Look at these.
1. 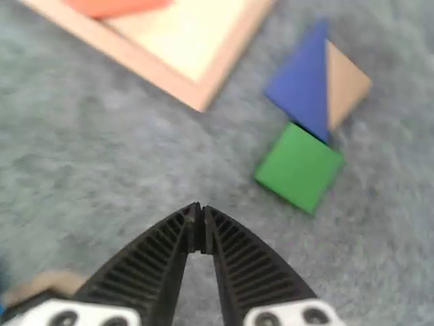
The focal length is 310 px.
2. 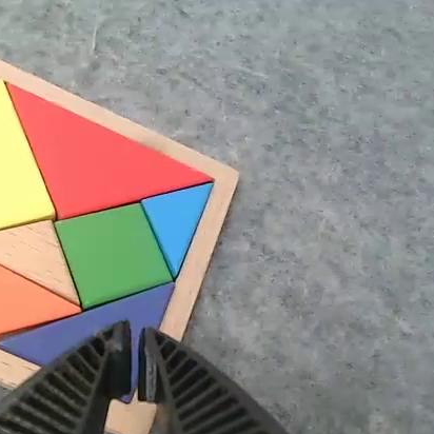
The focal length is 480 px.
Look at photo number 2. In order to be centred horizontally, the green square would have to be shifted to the right.
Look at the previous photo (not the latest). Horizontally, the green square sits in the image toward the right.
